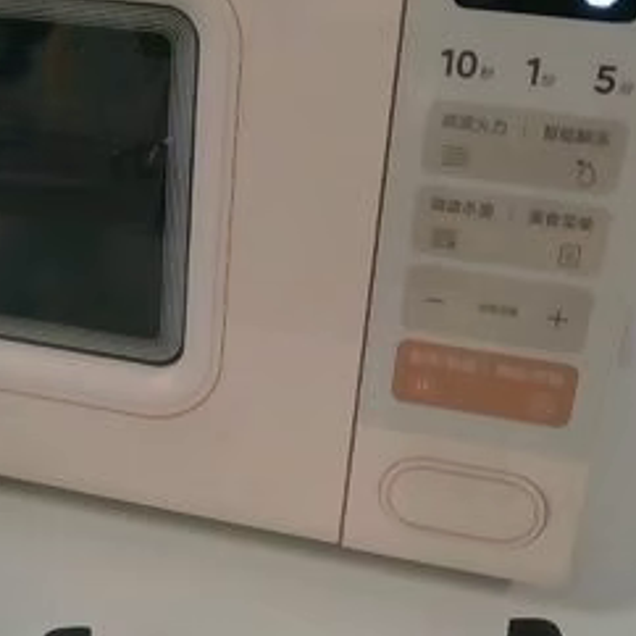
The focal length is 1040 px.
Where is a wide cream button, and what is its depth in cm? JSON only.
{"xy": [469, 500], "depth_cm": 35.7}
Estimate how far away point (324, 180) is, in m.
0.329
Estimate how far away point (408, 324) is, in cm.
33.8
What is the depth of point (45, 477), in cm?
39.9
